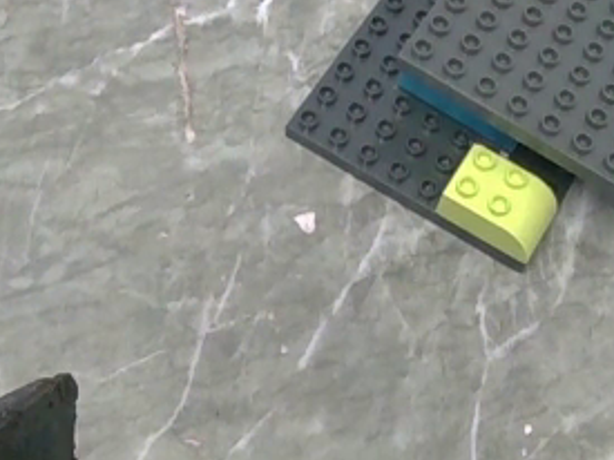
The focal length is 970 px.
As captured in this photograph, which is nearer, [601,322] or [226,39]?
[601,322]

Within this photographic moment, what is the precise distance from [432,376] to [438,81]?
12.8cm

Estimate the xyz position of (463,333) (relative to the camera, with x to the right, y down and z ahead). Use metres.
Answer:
(0.071, 0.047, 0.426)

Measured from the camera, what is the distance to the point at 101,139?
1.494ft

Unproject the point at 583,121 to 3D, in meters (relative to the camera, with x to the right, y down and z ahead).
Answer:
(0.121, -0.047, 0.416)

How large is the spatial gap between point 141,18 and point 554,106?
20.4 cm

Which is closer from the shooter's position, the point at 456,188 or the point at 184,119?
the point at 456,188

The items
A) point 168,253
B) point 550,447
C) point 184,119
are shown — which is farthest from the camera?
point 184,119

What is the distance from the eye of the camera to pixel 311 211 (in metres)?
0.447

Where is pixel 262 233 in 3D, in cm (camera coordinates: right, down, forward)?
(-1.9, 0.2, 44.1)

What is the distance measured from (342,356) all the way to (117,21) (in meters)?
0.199

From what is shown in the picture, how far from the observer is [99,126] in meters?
0.458

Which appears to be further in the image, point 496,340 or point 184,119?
point 184,119

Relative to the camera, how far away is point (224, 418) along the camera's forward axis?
1.329 ft

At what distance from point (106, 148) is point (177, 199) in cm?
4.2

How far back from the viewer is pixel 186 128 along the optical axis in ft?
1.510

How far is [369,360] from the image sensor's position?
41.8 centimetres

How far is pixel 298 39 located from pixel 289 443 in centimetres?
20.1

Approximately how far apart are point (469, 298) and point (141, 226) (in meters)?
0.151

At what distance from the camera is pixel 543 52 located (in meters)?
0.429

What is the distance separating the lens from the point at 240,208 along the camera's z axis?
0.445m

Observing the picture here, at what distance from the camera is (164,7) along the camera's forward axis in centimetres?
48.7

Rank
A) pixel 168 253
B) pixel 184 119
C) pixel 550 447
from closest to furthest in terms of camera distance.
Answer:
pixel 550 447, pixel 168 253, pixel 184 119
